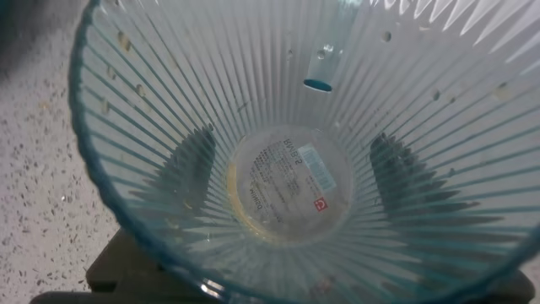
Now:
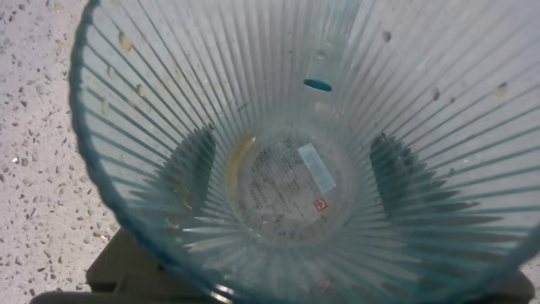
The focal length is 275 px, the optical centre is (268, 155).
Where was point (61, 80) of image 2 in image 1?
hidden
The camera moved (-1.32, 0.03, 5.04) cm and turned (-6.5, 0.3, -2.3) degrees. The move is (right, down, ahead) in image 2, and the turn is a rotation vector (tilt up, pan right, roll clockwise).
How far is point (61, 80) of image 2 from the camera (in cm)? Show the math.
Match in image 1: hidden, so can't triangulate
Estimated depth: about 15.4 cm
